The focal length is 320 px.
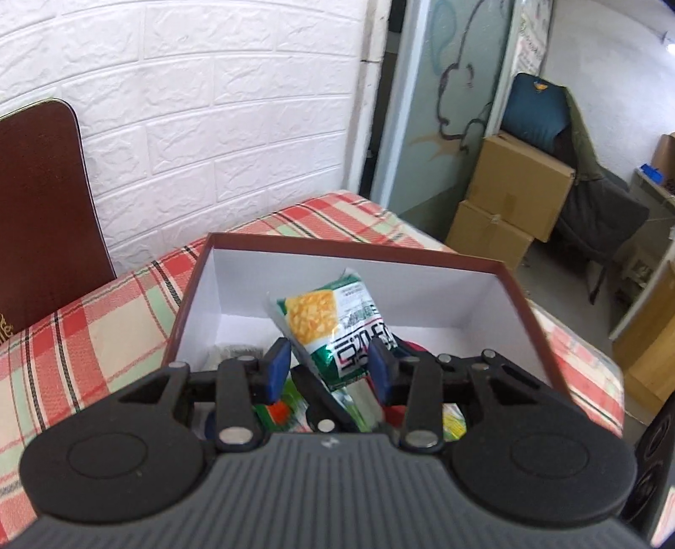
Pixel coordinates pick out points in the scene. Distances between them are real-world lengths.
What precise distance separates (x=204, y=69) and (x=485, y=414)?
1.331ft

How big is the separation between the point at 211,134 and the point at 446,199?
0.978m

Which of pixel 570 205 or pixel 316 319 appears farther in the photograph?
pixel 570 205

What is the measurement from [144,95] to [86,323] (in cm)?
25.3

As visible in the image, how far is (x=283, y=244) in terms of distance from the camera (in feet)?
0.808

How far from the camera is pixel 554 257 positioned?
1440 mm

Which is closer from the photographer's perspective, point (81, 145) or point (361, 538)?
point (361, 538)

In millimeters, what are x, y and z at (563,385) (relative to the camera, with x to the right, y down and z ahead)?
(174, 84, 173)

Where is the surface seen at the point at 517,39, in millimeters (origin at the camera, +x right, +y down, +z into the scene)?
(754, -921, 818)

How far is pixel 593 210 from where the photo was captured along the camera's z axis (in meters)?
0.963

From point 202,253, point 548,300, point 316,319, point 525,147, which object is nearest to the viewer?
point 316,319

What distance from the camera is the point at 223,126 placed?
0.366 m

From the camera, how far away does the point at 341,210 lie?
47.6 centimetres

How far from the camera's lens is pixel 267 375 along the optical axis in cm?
10.0

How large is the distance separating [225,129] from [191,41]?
0.435 feet

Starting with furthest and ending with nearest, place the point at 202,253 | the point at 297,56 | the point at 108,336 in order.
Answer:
1. the point at 297,56
2. the point at 108,336
3. the point at 202,253

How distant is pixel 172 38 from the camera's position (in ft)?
0.795

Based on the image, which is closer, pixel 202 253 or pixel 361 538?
pixel 361 538

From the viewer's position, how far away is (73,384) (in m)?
0.205

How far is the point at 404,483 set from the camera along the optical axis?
0.046m

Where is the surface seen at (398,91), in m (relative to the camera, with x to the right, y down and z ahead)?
(0.144, -0.368, 0.557)

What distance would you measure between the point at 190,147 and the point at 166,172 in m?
0.044

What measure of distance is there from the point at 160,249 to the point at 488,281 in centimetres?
40.2
